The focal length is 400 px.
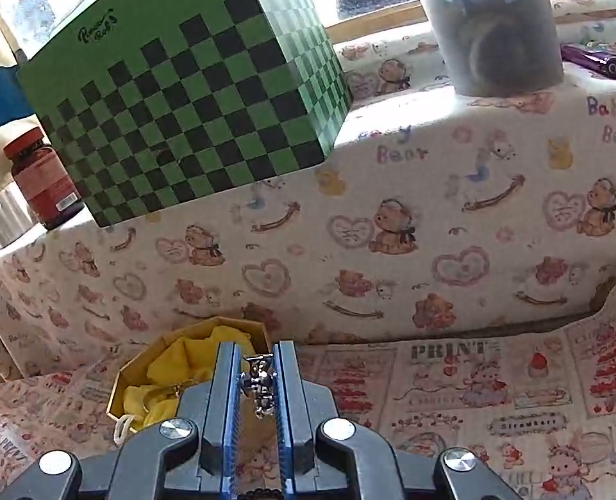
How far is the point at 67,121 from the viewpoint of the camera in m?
0.206

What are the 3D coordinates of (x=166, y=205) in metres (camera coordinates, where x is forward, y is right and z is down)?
(0.231, -0.087, -0.028)

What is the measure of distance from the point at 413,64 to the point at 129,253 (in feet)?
0.891

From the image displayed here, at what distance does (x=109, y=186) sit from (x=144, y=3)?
12.3 centimetres

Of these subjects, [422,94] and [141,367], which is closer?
[422,94]

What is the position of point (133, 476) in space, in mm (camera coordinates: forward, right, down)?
(58, -31, 42)

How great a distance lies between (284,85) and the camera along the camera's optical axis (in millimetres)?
173

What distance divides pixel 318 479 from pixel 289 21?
202mm

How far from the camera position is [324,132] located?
7.86 inches

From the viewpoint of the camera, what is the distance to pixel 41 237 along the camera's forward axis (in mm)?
335

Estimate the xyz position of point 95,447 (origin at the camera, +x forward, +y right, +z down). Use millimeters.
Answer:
(255, -167, 162)

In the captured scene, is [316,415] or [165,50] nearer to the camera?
[316,415]

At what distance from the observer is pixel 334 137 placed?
8.49 inches

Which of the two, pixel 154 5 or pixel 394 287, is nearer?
pixel 154 5

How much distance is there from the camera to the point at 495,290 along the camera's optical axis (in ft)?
0.768

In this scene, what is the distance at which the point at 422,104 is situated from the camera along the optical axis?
0.734ft

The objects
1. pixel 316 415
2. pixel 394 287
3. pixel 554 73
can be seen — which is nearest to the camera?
pixel 316 415

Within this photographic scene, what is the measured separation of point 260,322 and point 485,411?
0.163 m

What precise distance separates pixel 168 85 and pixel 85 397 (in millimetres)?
301

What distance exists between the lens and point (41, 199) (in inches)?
12.69

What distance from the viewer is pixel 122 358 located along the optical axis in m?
0.363

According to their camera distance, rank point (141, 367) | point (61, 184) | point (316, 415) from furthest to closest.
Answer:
point (61, 184) > point (141, 367) > point (316, 415)

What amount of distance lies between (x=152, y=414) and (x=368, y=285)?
163 millimetres
